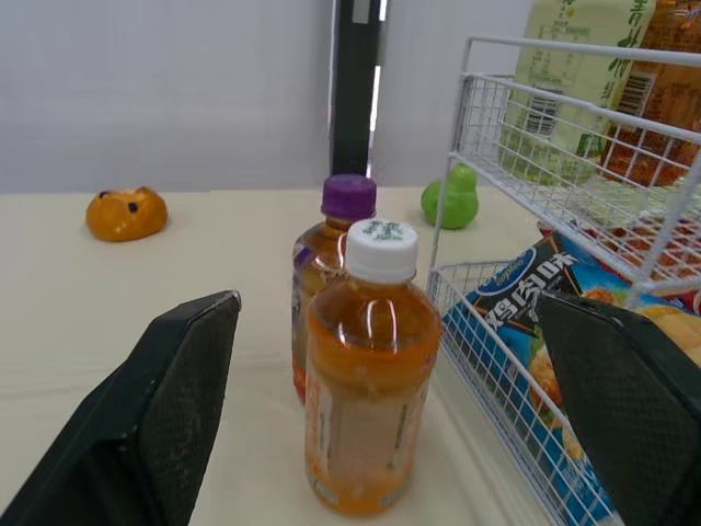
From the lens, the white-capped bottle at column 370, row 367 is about 17.9 centimetres away.
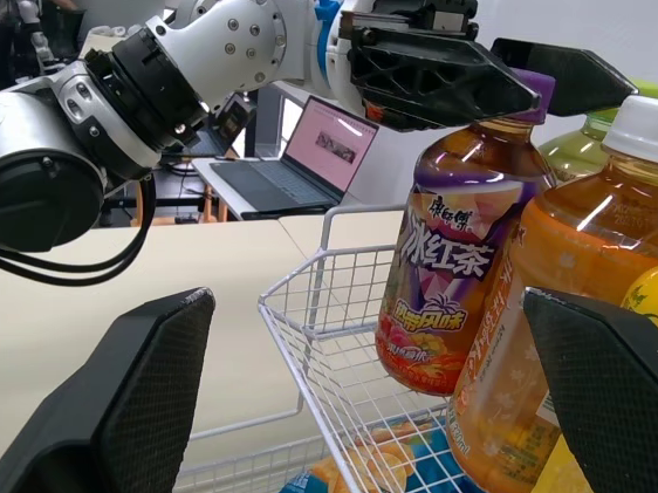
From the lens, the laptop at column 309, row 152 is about 122.5 centimetres away.
